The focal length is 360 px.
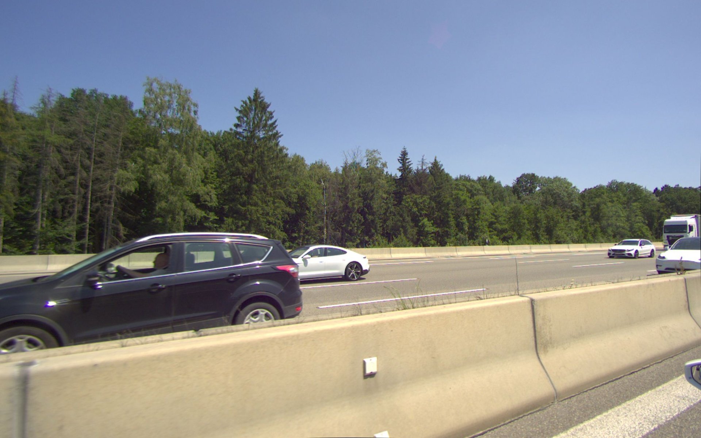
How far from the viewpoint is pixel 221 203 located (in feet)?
158

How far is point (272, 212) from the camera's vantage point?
50798 millimetres

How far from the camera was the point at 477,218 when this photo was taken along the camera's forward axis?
6564 centimetres

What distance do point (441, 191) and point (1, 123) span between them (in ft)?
205

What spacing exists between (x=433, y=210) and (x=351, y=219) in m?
19.8

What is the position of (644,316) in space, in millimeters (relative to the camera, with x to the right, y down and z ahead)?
(3525, 1107, 4355)

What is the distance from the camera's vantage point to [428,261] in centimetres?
2135

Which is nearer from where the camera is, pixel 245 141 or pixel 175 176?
pixel 175 176

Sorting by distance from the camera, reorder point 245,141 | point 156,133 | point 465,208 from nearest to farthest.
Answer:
1. point 156,133
2. point 245,141
3. point 465,208

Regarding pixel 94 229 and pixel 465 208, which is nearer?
pixel 94 229

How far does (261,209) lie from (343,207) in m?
12.5

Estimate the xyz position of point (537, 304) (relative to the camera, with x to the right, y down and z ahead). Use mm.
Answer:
(1714, 739, 3349)

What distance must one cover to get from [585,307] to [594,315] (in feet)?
0.50

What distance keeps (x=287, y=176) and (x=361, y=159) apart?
1377 cm

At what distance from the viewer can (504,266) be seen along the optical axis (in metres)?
17.9

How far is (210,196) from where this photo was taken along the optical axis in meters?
43.1

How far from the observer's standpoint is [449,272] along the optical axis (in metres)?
15.3

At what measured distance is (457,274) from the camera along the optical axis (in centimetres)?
1475

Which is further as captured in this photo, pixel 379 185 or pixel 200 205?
pixel 379 185

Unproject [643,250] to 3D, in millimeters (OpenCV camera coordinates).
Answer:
(23076, 2181, 28588)

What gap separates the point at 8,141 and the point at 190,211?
19611 mm

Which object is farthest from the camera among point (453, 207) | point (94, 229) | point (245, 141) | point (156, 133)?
point (453, 207)

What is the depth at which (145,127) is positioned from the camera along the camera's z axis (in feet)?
141
